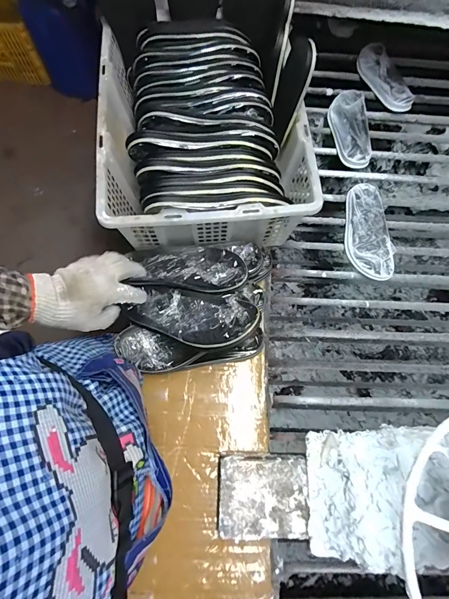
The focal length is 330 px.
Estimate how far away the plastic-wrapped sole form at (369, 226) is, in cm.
73.0
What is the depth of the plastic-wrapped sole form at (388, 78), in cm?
89.1
